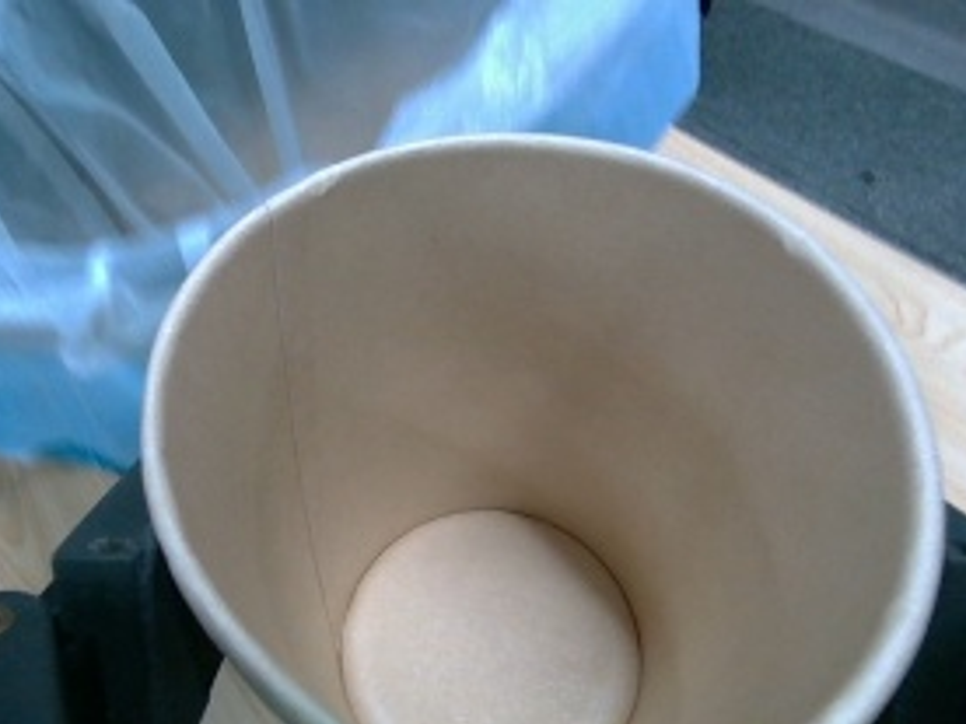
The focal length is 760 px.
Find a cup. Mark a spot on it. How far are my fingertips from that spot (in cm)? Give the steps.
Where the fingertips would meet: pixel (485, 477), depth ≈ 11.2 cm
Cup: pixel (544, 463), depth ≈ 15.4 cm
Ahead = object depth - fingertip depth = 15.4 - 11.2 = 4.2 cm
Right of the fingertips ≈ 1.5 cm
Down from the fingertips ≈ 0.0 cm
Total distance = √(ahead² + right² + down²) = √(4.2² + 1.5² + 0.0²) = 4.5 cm
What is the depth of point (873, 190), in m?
1.287
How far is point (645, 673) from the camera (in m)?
0.138
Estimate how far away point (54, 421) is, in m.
0.153
